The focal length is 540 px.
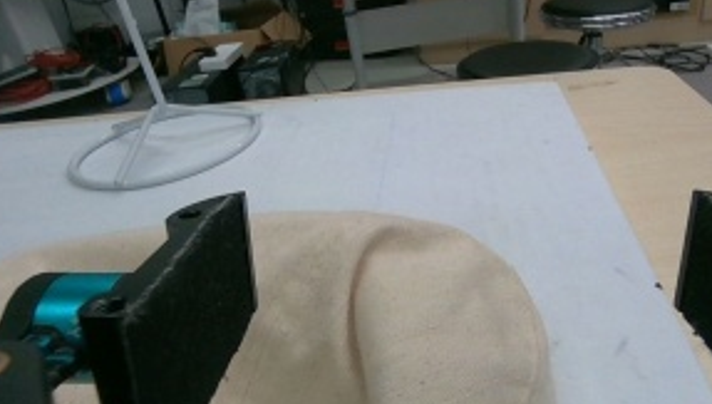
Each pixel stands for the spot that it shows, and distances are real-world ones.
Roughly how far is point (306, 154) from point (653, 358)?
242 millimetres

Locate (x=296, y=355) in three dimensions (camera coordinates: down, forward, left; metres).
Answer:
(0.046, 0.163, 0.017)

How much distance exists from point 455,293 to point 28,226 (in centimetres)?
29.0

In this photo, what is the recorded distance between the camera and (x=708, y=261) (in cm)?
8.6

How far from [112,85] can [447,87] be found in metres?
2.882

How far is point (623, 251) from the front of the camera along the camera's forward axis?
0.217 m

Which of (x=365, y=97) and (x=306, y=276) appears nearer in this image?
(x=306, y=276)

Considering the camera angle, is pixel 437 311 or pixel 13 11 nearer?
pixel 437 311

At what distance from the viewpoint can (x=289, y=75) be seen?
192.8cm

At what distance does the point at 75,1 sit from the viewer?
3.154 m

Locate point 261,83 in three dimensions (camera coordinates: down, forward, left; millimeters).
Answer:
(-393, 1812, 305)

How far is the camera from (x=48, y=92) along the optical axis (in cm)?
271.4

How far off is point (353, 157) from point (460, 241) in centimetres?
18.4

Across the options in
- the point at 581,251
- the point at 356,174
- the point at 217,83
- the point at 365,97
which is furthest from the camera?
the point at 217,83

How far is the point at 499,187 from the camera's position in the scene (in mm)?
280

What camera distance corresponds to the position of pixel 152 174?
369mm

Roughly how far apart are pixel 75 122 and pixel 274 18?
223.3 cm

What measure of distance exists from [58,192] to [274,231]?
0.259 meters

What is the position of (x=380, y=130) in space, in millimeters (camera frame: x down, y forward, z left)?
(-49, 371, -18)

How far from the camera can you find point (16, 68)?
2768mm

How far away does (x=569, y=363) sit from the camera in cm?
17.5

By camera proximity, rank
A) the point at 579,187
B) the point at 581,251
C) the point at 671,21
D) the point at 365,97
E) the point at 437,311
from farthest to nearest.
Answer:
the point at 671,21, the point at 365,97, the point at 579,187, the point at 581,251, the point at 437,311

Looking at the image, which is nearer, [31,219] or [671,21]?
[31,219]
